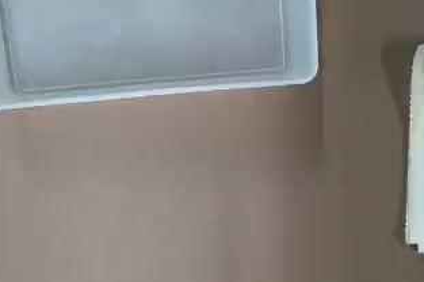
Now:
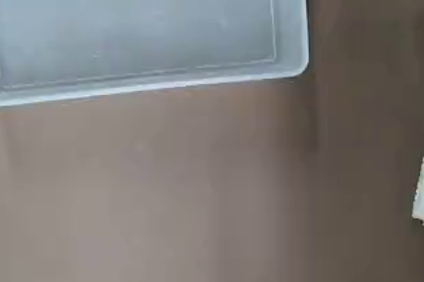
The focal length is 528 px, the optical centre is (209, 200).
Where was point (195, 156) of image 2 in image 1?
[204, 160]
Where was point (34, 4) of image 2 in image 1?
[50, 10]
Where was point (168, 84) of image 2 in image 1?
[181, 90]
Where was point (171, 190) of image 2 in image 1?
[179, 193]
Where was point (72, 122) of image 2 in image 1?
[84, 125]
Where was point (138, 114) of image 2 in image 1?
[149, 118]
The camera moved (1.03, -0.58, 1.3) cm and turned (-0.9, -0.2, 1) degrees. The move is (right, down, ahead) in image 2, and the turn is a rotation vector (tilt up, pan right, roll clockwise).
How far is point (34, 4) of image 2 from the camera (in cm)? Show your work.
Match in image 1: (50, 10)
Lens distortion: small
Corrected for the turn = (50, 10) rotated by (0.9, 0.2, -1) degrees = (48, 4)
Disparity in x = 48 - 34 = 14 px
Pixels from centre = 48 - 209 = -161 px
Depth = (focal length × move right - pixels from centre × move ahead) / disparity = (528 × 1.03 - (-161) × 1.3) / 14 = (543.84 - (-209.3)) / 14 = 753.14 / 14 = 53.8 cm
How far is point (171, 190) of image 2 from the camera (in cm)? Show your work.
Match in image 1: (179, 193)
Lens distortion: small
Corrected for the turn = (179, 193) rotated by (0.9, 0.2, -1) degrees = (181, 185)
Disparity in x = 181 - 171 = 10 px
Pixels from centre = 181 - 209 = -28 px
Depth = (focal length × move right - pixels from centre × move ahead) / disparity = (528 × 1.03 - (-28) × 1.3) / 10 = (543.84 - (-36.4)) / 10 = 580.24 / 10 = 58.0 cm
